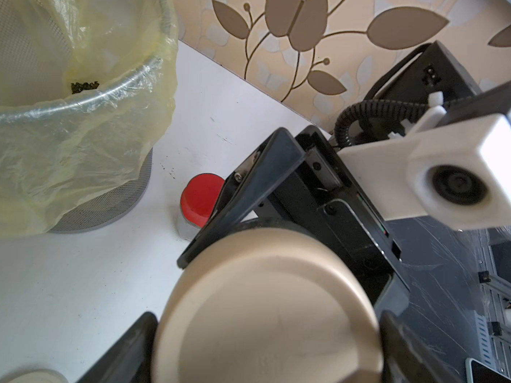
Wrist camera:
left-right and up-down from the tool axis to the beige lid at (268, 320) ... 0.000 m to the left; 0.014 m up
the beige lid at (268, 320) depth value ... 0.081 m
